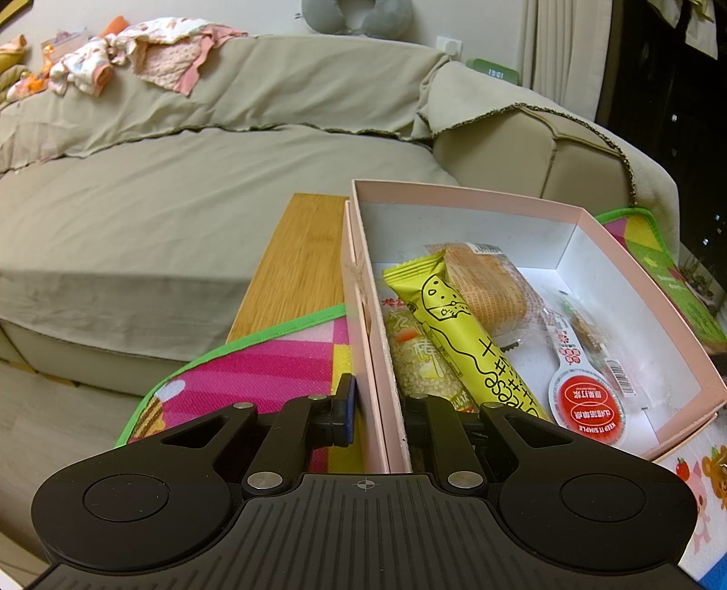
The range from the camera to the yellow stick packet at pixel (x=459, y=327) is 5.6 inches.
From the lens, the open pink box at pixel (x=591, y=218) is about 8.6 inches away.
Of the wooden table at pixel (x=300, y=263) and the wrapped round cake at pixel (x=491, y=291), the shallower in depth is the wrapped round cake.
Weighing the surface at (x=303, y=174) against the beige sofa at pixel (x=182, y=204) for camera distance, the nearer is the beige sofa at pixel (x=182, y=204).
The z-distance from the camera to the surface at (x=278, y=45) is 26.8 inches.
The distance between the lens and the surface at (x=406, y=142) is 31.2 inches.
